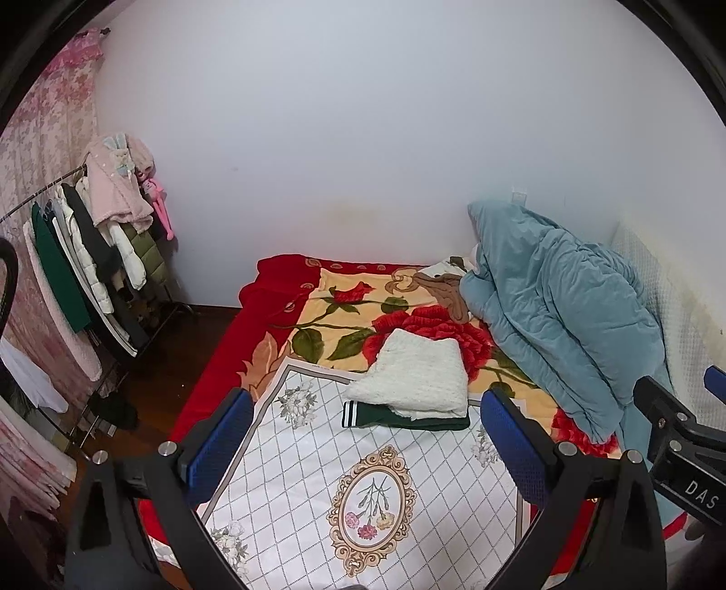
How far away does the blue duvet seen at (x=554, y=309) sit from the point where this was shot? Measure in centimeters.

82.4 cm.

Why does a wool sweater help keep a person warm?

Its fibres trap pockets of air, which slow the loss of body heat.

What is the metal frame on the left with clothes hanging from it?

It is a clothes rack.

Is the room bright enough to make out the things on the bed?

Yes, it's well lit

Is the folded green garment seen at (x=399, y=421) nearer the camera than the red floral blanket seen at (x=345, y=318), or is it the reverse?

The folded green garment.

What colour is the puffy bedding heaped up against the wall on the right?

Light blue

